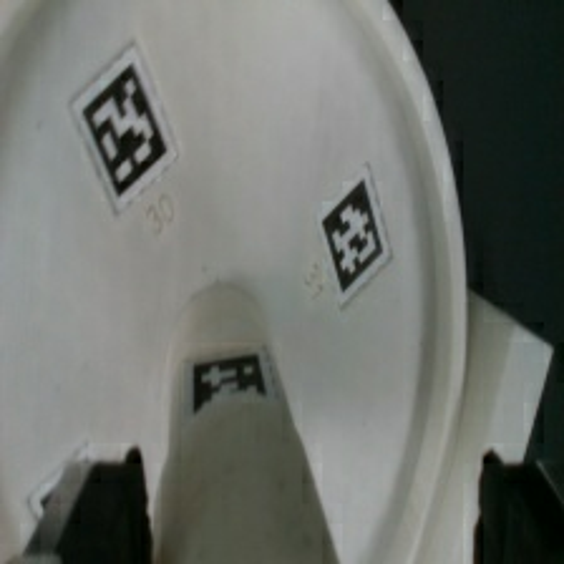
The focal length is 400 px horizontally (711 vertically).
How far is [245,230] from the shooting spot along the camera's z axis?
0.154m

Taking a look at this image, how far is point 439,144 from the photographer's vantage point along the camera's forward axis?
5.98 inches

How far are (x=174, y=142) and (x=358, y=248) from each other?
0.252ft

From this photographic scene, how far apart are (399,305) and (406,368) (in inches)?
0.70

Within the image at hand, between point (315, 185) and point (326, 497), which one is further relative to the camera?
point (326, 497)

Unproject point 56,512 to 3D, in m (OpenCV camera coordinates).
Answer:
(-0.039, 0.023, 0.069)

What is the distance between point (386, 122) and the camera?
0.160 meters

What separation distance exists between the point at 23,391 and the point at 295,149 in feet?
0.366

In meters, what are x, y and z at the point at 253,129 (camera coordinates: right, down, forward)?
(-0.012, -0.031, 0.149)

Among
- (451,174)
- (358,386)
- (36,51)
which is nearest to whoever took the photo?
(36,51)

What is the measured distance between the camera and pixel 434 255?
0.169 metres

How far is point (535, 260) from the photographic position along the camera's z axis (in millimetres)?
189

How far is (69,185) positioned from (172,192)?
0.112 ft

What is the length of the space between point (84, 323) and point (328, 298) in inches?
3.69

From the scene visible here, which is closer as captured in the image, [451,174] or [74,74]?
[74,74]

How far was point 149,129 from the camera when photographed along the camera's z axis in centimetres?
14.1

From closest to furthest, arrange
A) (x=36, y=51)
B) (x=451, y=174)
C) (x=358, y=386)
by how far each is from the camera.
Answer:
(x=36, y=51), (x=451, y=174), (x=358, y=386)

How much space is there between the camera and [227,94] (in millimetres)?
146

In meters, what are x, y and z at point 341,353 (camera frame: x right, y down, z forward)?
(0.024, 0.019, 0.172)

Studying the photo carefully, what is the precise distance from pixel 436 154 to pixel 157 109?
0.104m

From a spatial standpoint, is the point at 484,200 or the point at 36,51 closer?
the point at 36,51

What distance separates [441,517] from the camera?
17.6cm

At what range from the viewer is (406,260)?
0.171 meters
